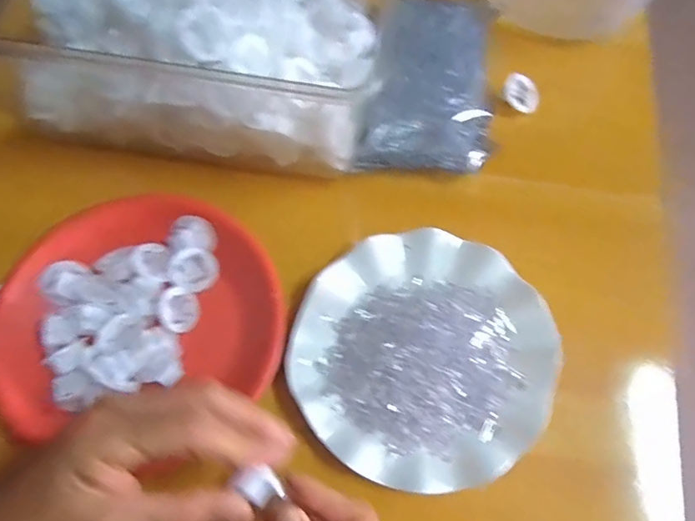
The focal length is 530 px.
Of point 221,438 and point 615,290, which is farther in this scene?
point 615,290

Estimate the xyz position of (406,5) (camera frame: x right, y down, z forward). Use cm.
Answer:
(5.2, -22.1, 46.6)

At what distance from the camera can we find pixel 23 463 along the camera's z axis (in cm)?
25.7

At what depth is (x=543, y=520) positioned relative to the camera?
15.61 inches

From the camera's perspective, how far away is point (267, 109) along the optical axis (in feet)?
1.200

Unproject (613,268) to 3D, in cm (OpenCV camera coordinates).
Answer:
(22.6, 0.6, 43.3)

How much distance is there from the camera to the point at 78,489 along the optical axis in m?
0.241

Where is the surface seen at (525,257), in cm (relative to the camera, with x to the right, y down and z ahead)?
(16.0, -0.3, 46.5)

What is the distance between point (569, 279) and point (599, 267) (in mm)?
27

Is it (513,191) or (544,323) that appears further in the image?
(513,191)

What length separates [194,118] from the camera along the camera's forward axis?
38.2 cm

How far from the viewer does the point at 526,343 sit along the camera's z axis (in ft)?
1.238

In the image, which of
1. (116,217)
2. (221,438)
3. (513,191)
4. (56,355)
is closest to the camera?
(221,438)

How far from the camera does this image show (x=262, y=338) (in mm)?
374

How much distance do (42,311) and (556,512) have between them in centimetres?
41.4

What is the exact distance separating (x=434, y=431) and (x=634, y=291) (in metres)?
0.212

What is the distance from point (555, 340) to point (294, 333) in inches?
7.43

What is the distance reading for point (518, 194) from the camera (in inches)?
18.03

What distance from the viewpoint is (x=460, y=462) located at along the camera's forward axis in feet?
1.147

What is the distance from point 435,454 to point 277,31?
1.033ft

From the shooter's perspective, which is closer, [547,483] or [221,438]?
[221,438]

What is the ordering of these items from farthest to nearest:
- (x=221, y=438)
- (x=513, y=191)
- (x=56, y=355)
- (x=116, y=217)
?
(x=513, y=191), (x=116, y=217), (x=56, y=355), (x=221, y=438)

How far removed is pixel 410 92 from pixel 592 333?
0.840 ft
